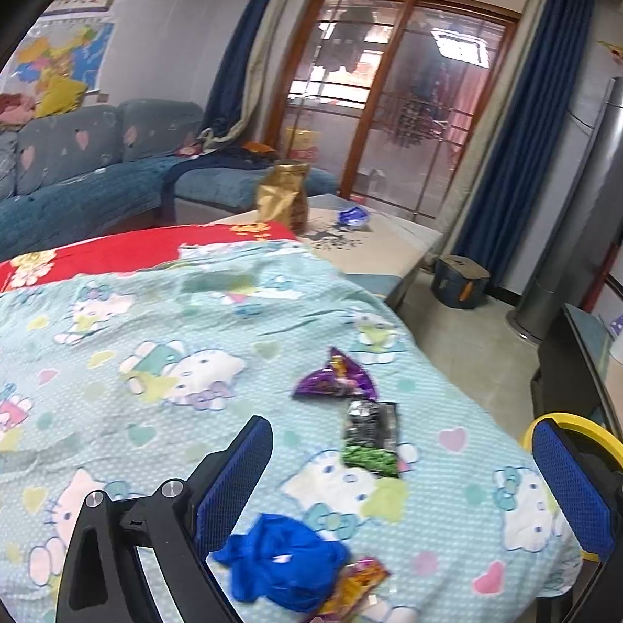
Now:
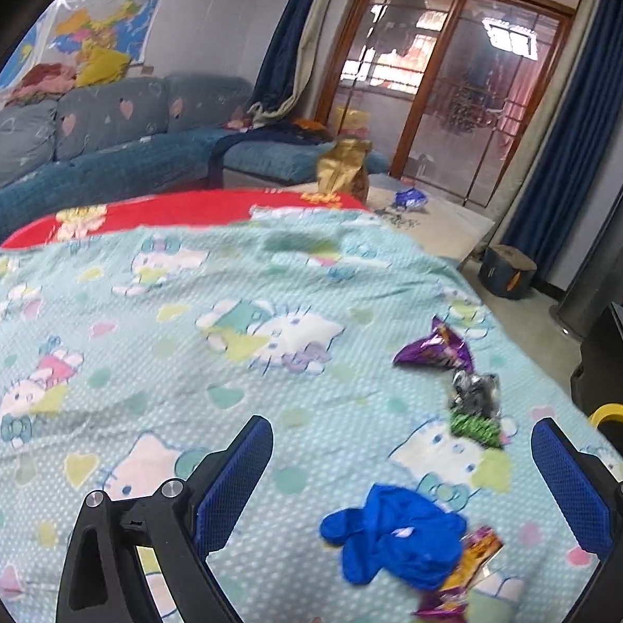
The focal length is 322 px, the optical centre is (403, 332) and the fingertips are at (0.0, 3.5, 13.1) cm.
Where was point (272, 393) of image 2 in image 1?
[180, 431]
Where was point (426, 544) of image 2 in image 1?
[294, 571]
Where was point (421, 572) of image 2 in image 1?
[289, 596]
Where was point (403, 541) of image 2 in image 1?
[278, 566]
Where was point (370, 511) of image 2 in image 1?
[251, 538]
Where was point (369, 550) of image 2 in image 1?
[252, 573]
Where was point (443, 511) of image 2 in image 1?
[325, 540]
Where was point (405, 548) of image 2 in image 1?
[275, 574]
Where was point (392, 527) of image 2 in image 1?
[270, 554]
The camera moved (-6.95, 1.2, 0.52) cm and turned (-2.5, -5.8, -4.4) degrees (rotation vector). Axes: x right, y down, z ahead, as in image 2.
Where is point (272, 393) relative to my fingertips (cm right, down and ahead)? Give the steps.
Same point in image 1: (180, 431)
Lens distortion: too large to triangulate
Estimated depth ~ 22.5 cm
Right of the camera ~ -9.8 cm
Down from the camera ~ 4.7 cm
Offset = (right, down, depth) - fingertips = (-9.8, 4.7, 22.5) - (0.0, 3.5, 13.1) = (-9.8, 1.2, 9.4) cm
If I closed now, would that point be between the fingertips? no
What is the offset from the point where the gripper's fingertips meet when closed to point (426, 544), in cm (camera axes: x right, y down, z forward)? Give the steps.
Same point in image 1: (294, 571)
Lens distortion: too large to triangulate
Estimated depth ~ 14.5 cm
Right of the camera ~ 1.2 cm
Down from the camera ~ 11.4 cm
Offset = (right, down, depth) - fingertips = (1.2, 11.4, 14.5) - (0.0, 3.5, 13.1) = (1.2, 7.9, 1.4) cm
If I closed now, would that point be between the fingertips? no
